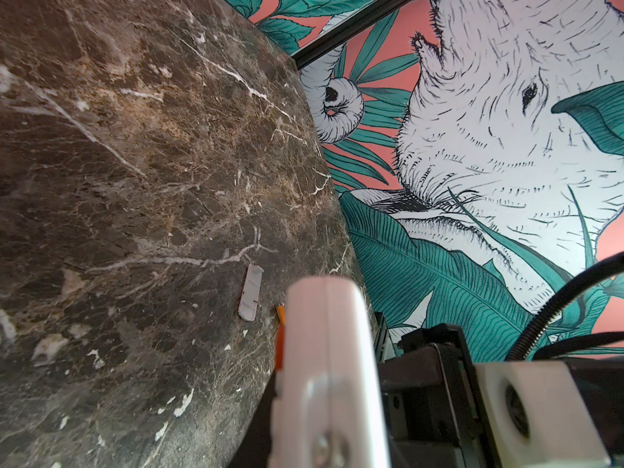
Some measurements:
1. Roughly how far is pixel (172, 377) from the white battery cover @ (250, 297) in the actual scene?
approx. 110 millimeters
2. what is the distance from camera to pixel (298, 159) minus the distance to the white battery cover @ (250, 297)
approx. 228 millimeters
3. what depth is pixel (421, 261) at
approx. 729 millimeters
